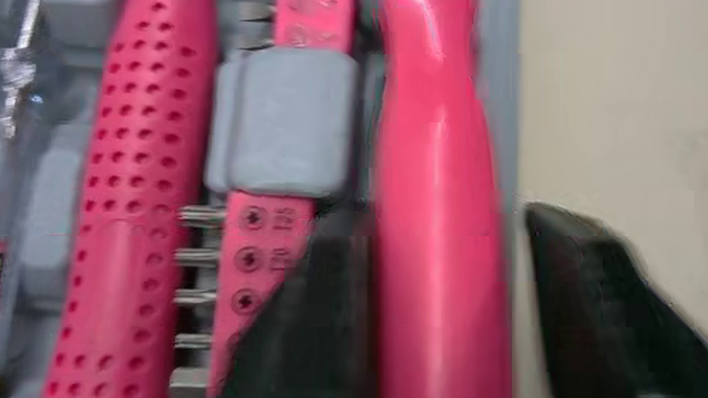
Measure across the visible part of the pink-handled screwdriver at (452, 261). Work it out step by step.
Real size ≈ 2.0 cm
Edge pixels: (377, 261), (503, 261)
Apparent size = 503 - 377 = 126 px
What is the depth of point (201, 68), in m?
0.110
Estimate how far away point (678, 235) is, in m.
0.115
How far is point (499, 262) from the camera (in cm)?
8.8
